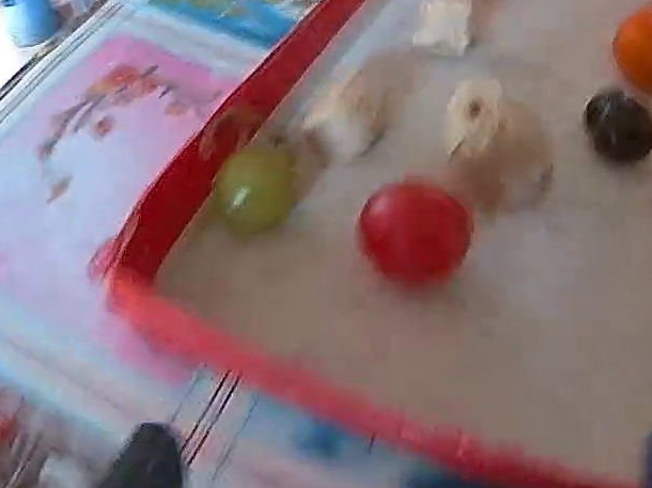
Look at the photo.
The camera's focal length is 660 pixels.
Measure the width of the small red tomato at [412, 225] from the image. [inches]
Approximately 1.2 inches.

How wide does the green fruit at [258, 177] measure, in inches?
Just about 1.0 inches.

Which one's nearer, the red-rimmed tray or the green fruit at [258, 177]?
The green fruit.

